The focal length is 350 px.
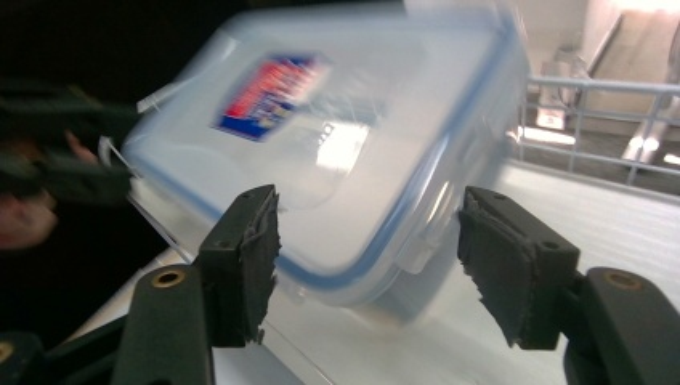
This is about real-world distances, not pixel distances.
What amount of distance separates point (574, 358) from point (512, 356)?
0.876ft

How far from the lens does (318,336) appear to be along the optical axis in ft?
1.169

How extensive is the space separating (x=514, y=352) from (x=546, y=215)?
182mm

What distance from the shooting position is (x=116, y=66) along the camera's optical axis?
103.9 centimetres

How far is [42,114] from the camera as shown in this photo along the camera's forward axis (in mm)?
218

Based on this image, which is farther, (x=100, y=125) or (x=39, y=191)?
(x=100, y=125)

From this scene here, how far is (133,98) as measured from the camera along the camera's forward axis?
1093 mm

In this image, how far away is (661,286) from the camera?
0.317 m

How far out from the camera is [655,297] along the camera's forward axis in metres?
0.061

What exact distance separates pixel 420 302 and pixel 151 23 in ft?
3.862

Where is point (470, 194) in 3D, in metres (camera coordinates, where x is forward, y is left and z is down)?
(0.099, -0.037, 0.001)

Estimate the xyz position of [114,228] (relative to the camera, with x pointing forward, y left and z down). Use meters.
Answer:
(1.155, 0.749, 0.122)

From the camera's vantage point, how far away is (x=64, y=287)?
1086 mm

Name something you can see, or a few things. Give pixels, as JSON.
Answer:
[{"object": "box", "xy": [337, 161]}]

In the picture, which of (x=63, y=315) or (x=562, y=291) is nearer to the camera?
(x=562, y=291)

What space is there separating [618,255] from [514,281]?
36.6 centimetres

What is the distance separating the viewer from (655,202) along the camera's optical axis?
378mm

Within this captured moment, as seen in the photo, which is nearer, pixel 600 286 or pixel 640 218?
pixel 600 286
